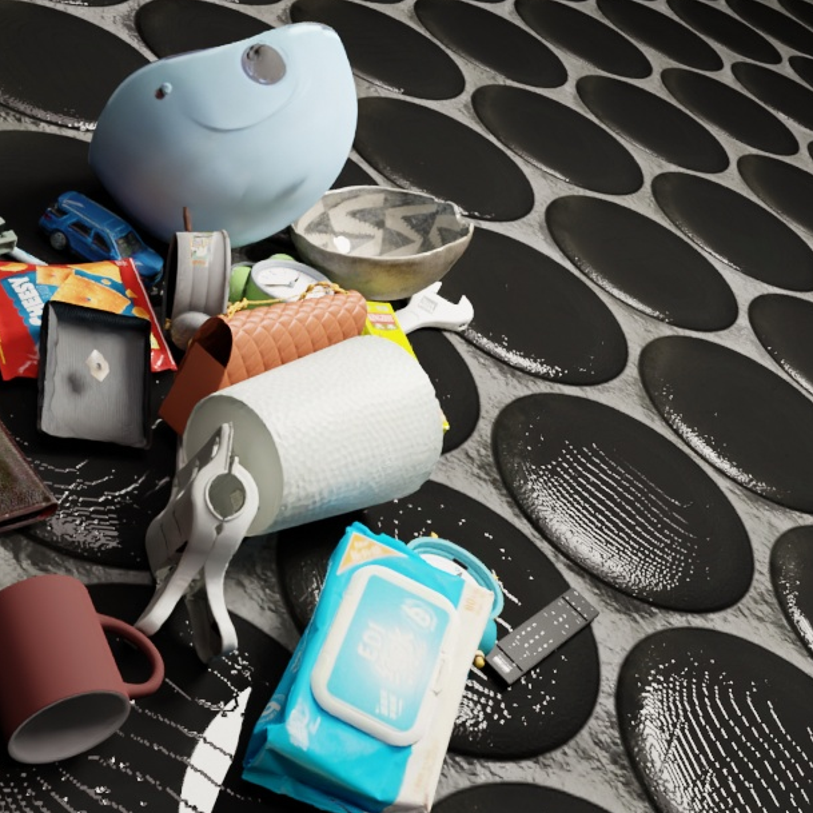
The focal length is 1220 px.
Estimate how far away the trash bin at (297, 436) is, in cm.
91.9
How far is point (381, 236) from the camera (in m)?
1.171
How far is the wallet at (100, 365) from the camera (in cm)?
94.2
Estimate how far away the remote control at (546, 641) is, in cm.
95.0
